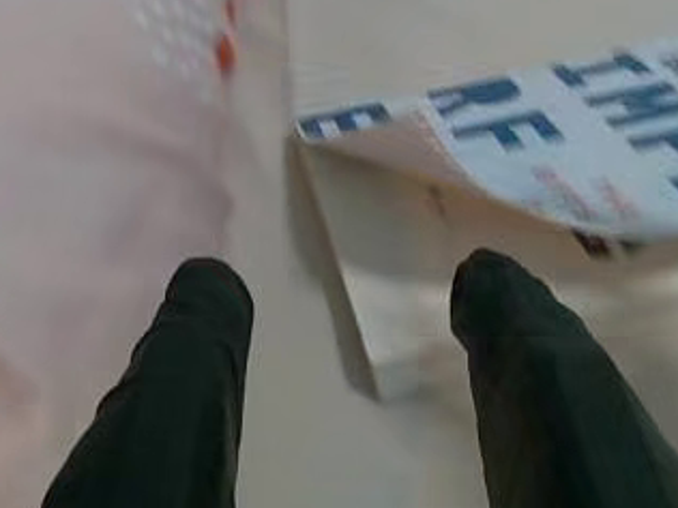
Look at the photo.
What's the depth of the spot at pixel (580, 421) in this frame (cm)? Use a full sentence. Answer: The spot at pixel (580, 421) appears at a camera distance of 7.5 cm.
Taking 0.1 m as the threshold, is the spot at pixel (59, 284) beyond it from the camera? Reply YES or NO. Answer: YES
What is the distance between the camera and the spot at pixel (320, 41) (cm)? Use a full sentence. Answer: From the lens, the spot at pixel (320, 41) is about 42.7 cm away.
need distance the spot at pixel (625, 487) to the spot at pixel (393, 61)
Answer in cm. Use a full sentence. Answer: Taking depth into account, the spot at pixel (625, 487) and the spot at pixel (393, 61) are 35.8 cm apart.
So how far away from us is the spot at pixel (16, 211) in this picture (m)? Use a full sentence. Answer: The spot at pixel (16, 211) sits 0.206 m from the camera.
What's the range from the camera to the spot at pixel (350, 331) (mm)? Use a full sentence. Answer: The spot at pixel (350, 331) lies at roughly 311 mm from the camera.
